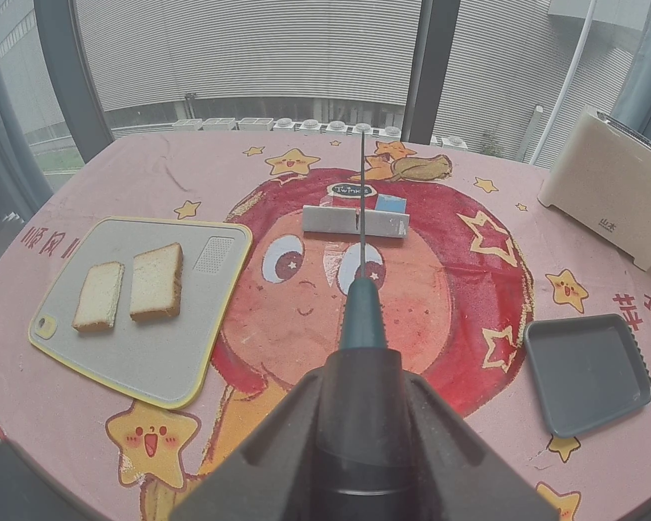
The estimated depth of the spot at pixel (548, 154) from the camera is 69.5 centimetres.
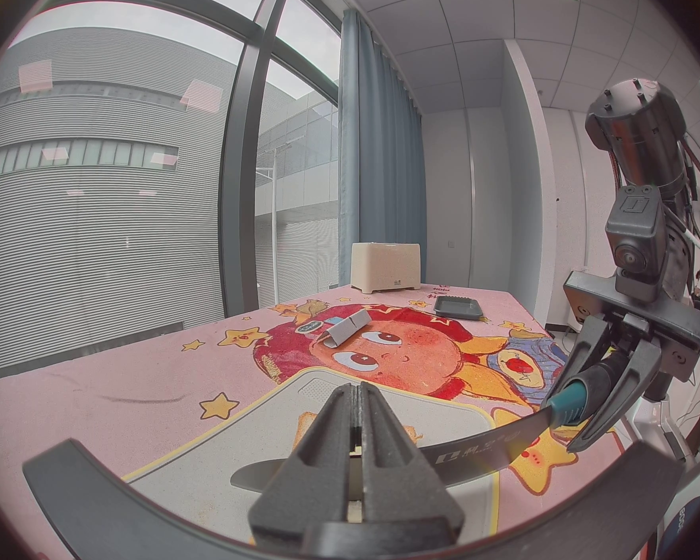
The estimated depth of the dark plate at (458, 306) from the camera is 46.1 centimetres.
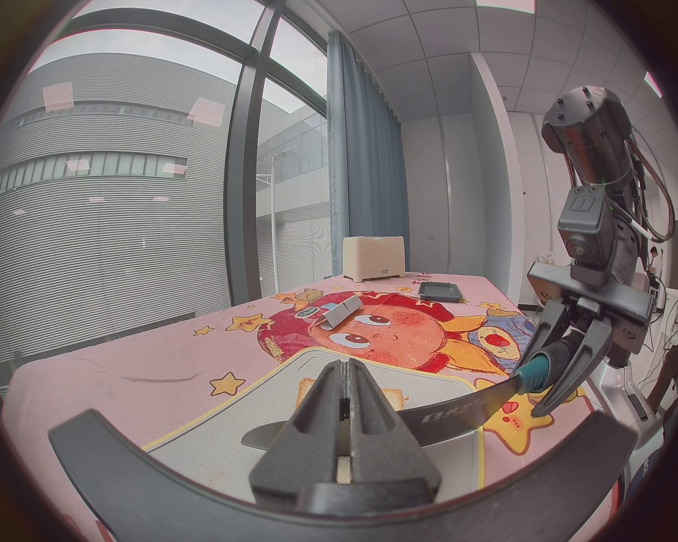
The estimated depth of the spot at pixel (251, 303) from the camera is 41.6 centimetres.
